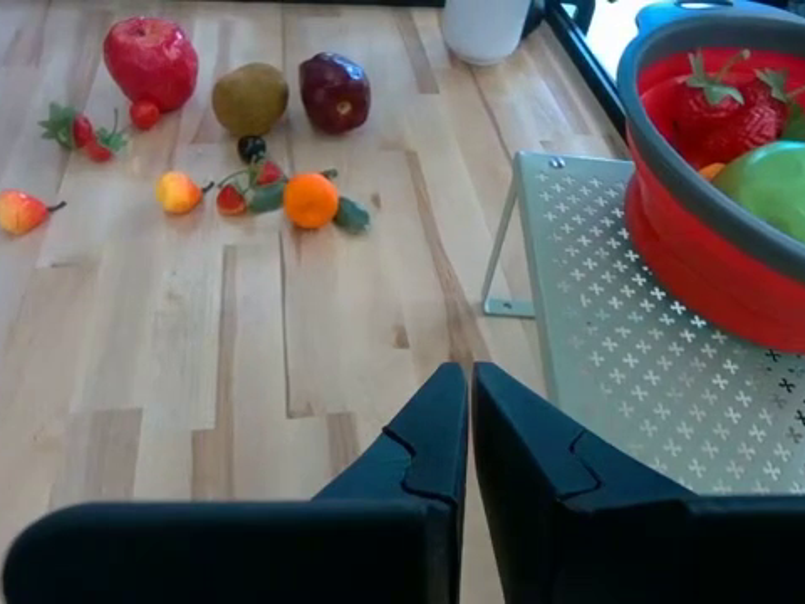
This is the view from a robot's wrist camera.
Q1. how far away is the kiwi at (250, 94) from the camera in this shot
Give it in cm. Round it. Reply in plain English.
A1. The picture puts the kiwi at (250, 94) at a depth of 48 centimeters.

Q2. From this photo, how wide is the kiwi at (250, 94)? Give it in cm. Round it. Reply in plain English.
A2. For the kiwi at (250, 94), the width is 7 centimeters.

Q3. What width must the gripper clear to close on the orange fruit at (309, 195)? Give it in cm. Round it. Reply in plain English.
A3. From the image, the width of the orange fruit at (309, 195) is estimated at 4 centimeters.

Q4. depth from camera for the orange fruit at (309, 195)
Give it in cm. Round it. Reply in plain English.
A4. The scene depth at the orange fruit at (309, 195) is 43 centimeters.

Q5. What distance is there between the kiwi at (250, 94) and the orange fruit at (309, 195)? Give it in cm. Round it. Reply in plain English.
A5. The real-world distance between the kiwi at (250, 94) and the orange fruit at (309, 195) is approximately 13 centimeters.

